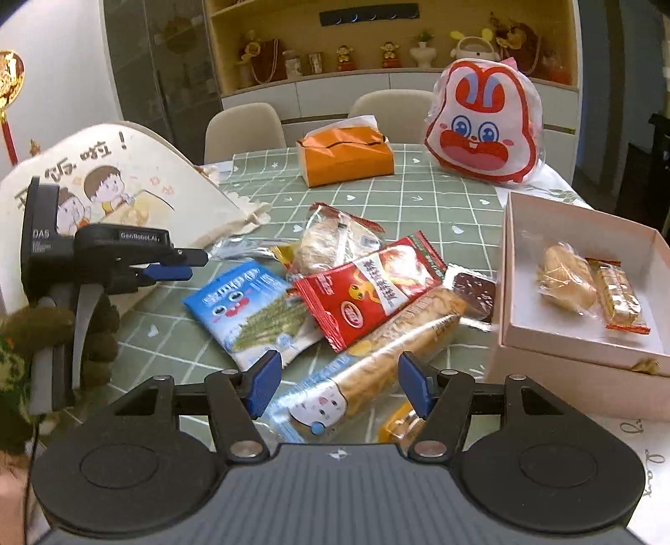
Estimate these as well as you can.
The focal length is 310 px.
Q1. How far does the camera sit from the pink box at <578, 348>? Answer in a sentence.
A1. That's 13.4 centimetres.

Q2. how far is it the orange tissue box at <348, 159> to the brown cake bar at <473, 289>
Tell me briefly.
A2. Just about 31.5 centimetres.

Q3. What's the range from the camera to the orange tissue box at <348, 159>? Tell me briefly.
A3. Approximately 47.8 centimetres.

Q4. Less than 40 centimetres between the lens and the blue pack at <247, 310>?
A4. Yes

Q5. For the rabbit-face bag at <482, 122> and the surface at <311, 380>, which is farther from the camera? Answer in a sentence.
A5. The rabbit-face bag at <482, 122> is more distant.

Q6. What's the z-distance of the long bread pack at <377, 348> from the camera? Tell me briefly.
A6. Close to 19.3 centimetres.

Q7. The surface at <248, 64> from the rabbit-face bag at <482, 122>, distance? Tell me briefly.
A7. Close to 144.5 centimetres.

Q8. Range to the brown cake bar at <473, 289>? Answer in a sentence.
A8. The brown cake bar at <473, 289> sits about 26.4 centimetres away.

